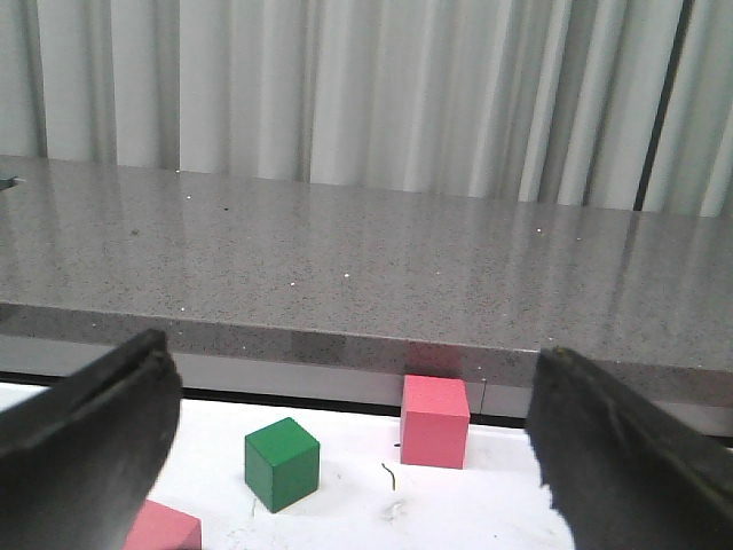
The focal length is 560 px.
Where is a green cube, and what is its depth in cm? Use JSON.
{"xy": [283, 462], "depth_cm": 46.3}
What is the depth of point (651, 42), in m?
1.058
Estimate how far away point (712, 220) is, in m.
1.124
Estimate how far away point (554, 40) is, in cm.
105.8
